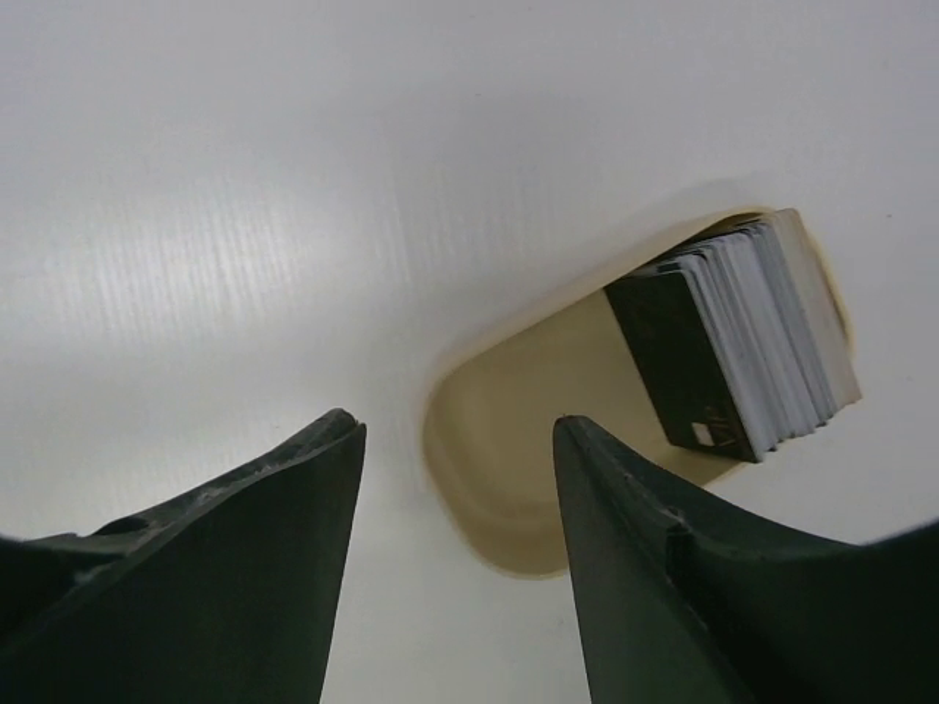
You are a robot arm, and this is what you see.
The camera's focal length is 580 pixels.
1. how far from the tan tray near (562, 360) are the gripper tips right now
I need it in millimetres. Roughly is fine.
145
